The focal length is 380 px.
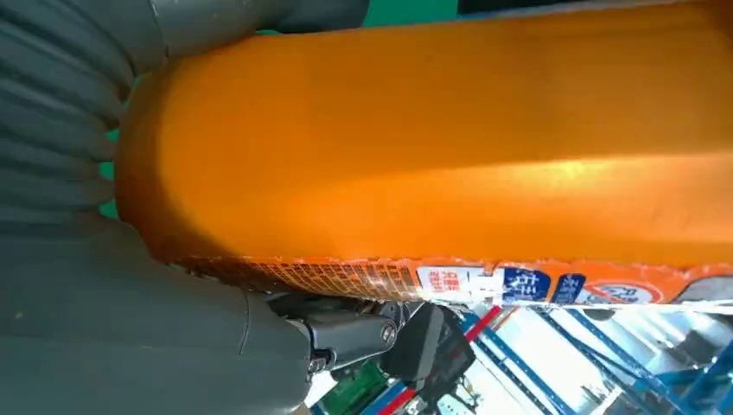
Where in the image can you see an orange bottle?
(431,139)

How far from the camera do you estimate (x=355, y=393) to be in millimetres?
2243
